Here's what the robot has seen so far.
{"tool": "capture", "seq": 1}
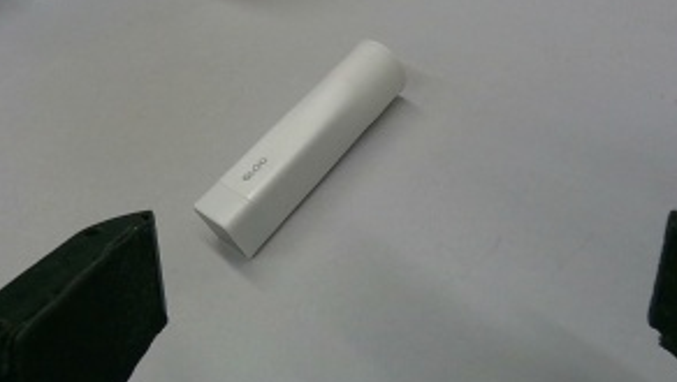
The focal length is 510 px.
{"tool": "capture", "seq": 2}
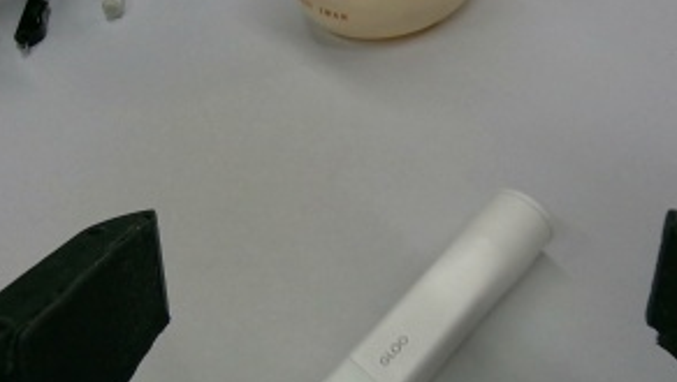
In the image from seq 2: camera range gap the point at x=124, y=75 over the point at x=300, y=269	11cm
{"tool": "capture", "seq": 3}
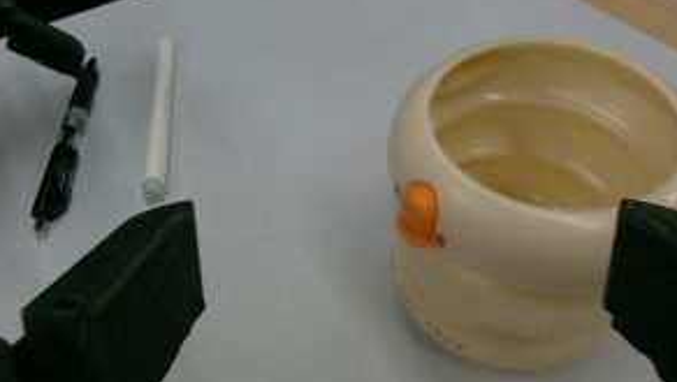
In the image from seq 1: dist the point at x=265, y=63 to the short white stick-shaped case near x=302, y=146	8cm
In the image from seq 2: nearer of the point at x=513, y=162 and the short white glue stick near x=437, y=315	the short white glue stick near x=437, y=315
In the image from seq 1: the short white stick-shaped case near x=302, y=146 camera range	17cm
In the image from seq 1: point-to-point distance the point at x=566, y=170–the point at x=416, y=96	7cm
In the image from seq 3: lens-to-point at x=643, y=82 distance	18cm
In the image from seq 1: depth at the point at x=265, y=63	24cm
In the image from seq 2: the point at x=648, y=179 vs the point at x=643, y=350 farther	the point at x=648, y=179
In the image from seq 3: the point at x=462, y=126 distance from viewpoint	21cm
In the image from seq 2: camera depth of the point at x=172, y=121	26cm
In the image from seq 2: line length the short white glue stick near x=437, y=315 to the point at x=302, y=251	6cm
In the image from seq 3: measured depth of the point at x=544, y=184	21cm
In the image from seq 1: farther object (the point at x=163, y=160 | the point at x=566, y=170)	the point at x=163, y=160
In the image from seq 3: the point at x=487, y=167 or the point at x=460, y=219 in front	the point at x=460, y=219
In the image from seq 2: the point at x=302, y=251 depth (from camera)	19cm
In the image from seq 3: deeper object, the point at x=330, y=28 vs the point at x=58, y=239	the point at x=330, y=28
